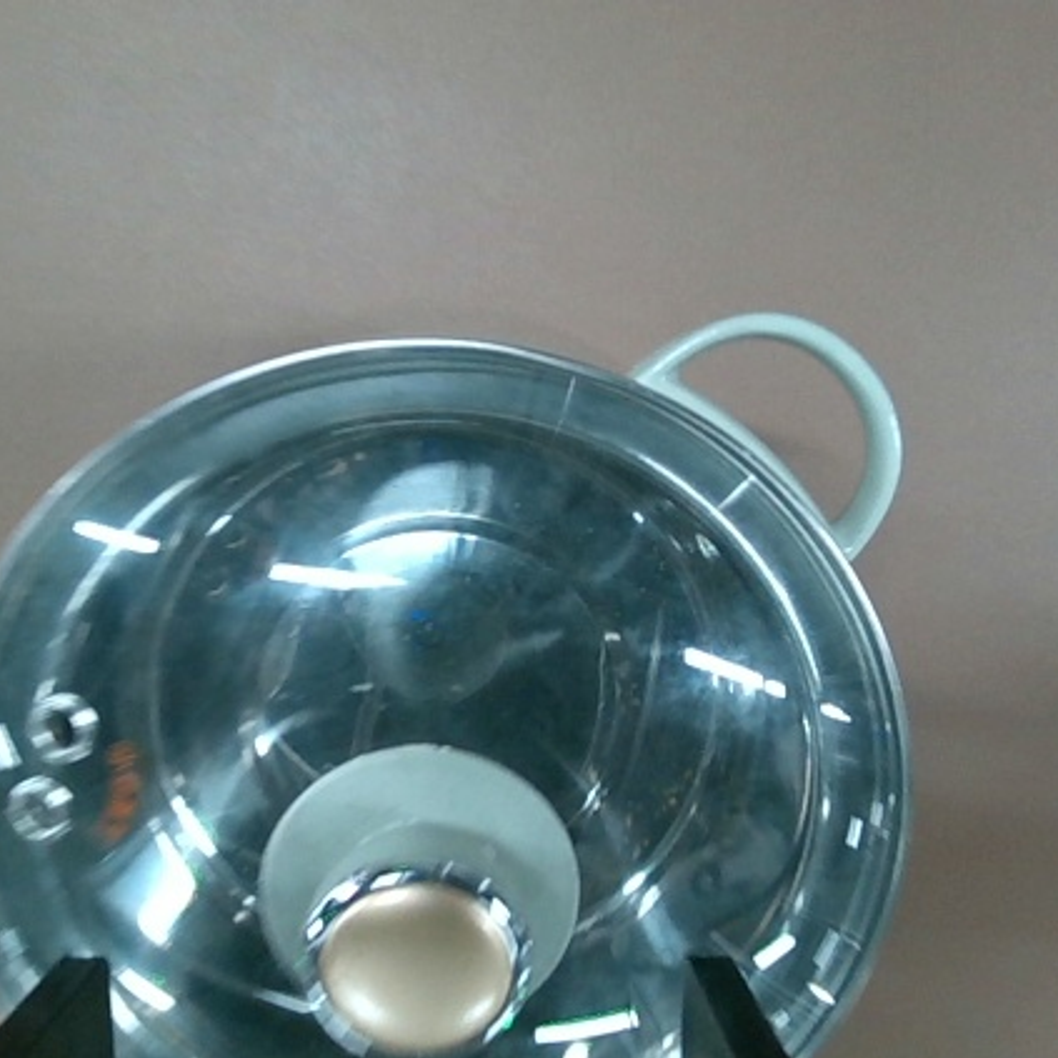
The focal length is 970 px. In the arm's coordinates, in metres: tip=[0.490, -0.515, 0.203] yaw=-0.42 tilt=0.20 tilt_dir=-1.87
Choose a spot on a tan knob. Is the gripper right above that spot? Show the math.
Tan knob: pixel (416, 964)
Where the gripper would land: (402, 932)
Offset right in the picture ~ 0.003 m
Offset up in the picture ~ -0.006 m
Picture right, in the arm's axes = (cos(yaw), sin(yaw)) = (cos(-0.42), sin(-0.42)) = (0.913, -0.408)
Picture up, in the arm's axes = (-sin(yaw), cos(yaw)) = (0.408, 0.913)
Move = offset right * picture right + offset up * picture up = 0.003 * (0.913, -0.408) + (-0.006) * (0.408, 0.913) = (0.000, -0.007) m
Target = tip + move = (0.490, -0.515) + (0.000, -0.007) = (0.490, -0.522) m
Distance to move = sqrt(0.000**2 + (-0.007)**2) = 0.007 m
Lined up (within 0.02 m)? 0.007 < 0.02, so yes
